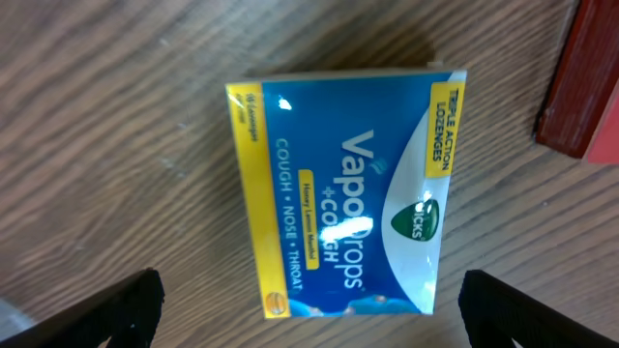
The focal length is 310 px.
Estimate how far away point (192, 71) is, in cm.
13.0
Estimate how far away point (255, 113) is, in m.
0.110
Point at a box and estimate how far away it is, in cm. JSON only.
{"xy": [346, 134], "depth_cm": 11.0}
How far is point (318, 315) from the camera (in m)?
0.149
